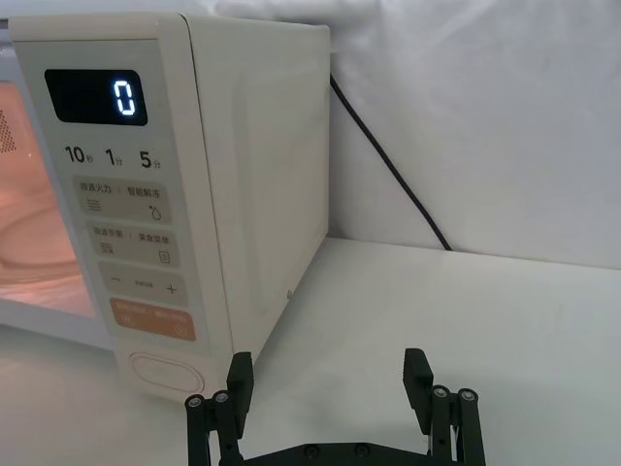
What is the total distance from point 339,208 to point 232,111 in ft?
1.004

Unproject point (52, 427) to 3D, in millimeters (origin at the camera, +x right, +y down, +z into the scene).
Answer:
(-185, 134, 269)

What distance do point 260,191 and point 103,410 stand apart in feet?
0.658

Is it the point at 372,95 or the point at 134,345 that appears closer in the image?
the point at 134,345

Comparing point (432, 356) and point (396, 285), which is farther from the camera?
point (396, 285)

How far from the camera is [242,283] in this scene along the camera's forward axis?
0.256 metres

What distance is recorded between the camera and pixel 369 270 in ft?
1.482

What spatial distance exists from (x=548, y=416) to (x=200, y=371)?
0.247 metres

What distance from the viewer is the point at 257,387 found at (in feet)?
0.983

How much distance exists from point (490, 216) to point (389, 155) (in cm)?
14.1

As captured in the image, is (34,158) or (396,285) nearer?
(396,285)

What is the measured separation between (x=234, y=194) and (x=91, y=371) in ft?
0.694

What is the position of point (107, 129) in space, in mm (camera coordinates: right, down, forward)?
(-99, -52, 181)

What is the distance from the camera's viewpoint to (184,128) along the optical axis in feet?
0.579

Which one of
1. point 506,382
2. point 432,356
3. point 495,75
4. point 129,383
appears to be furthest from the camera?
point 495,75

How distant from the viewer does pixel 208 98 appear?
188 mm

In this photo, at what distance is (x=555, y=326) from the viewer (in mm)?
357

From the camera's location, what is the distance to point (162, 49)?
15.7cm

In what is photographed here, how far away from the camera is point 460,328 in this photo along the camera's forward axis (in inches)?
14.08

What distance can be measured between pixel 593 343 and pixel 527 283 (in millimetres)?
95

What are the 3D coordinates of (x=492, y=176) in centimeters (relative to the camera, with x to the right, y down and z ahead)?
(20.2, -7.1, 42.9)

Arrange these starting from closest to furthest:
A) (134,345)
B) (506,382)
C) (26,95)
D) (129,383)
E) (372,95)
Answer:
1. (26,95)
2. (134,345)
3. (129,383)
4. (506,382)
5. (372,95)

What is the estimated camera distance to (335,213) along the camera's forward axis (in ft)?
1.682
